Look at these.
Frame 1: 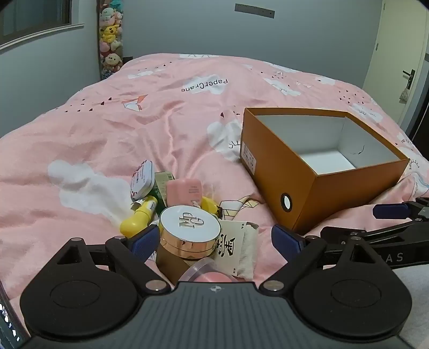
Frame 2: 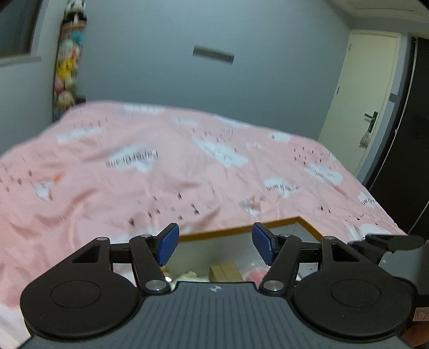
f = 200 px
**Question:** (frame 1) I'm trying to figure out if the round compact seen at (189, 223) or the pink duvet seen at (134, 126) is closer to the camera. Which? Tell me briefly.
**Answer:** The round compact is nearer.

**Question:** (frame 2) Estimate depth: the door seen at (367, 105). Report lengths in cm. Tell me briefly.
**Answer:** About 166.6 cm.

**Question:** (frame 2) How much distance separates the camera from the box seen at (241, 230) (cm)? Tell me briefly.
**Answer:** I'd estimate 33.6 cm.

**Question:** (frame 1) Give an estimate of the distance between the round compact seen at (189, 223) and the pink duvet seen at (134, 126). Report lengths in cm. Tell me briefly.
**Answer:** About 29.6 cm.

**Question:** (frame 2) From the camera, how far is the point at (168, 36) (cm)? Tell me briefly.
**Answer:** The camera is 158.7 cm from the point at (168, 36).

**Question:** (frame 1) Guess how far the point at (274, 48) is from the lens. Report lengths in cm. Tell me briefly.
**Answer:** Depth: 180.6 cm.

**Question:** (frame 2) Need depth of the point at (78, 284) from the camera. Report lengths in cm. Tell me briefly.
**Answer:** It's 5.2 cm away.

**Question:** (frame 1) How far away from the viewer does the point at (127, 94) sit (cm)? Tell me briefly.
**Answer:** Close to 59.8 cm.

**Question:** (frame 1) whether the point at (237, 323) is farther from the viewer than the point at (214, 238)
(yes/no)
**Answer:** No.

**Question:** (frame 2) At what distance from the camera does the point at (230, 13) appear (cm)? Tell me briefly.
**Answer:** Looks like 155.6 cm.

